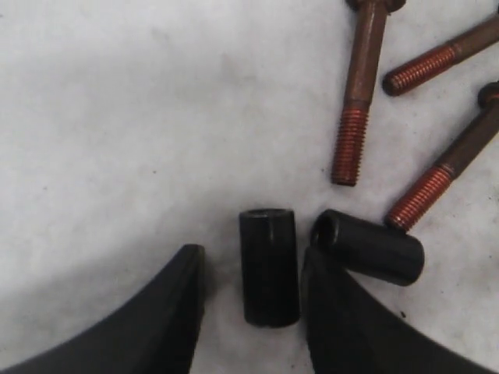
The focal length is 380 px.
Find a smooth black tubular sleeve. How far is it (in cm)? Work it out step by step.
Location: (269, 266)
Edges: (242, 269), (297, 266)
Size in the image = √((297 − 242)² + (269 − 266)²) = 55 px
Actual size ≈ 1.7 cm
Depth = focal length × actual size ÷ size in the image = 380 × 1.7 ÷ 55 = 11.7 cm
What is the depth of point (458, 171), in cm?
14.0
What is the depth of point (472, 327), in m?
0.151
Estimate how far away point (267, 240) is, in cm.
11.5
